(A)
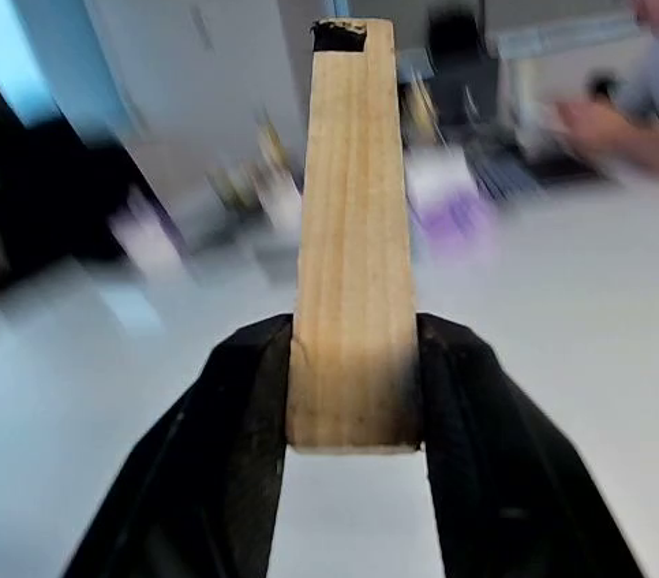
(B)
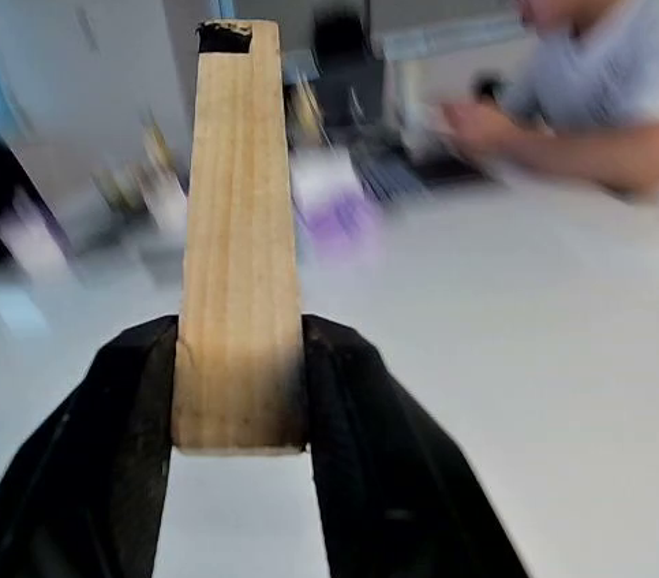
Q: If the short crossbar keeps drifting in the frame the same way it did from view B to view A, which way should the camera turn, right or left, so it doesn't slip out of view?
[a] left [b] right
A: [b] right
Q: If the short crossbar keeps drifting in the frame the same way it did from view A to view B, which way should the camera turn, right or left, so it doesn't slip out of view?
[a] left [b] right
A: [a] left
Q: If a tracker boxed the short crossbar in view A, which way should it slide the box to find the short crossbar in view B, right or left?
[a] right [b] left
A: [b] left
